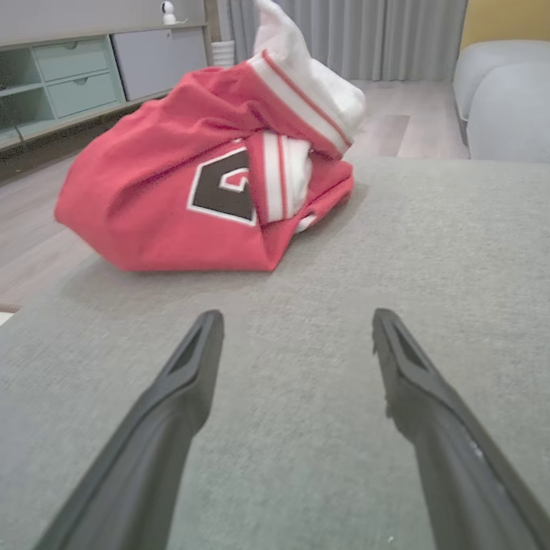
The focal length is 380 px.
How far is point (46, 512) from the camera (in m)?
0.149
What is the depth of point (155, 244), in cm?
23.7
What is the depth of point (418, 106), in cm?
237.9
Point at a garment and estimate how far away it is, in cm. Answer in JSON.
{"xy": [213, 174], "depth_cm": 23.6}
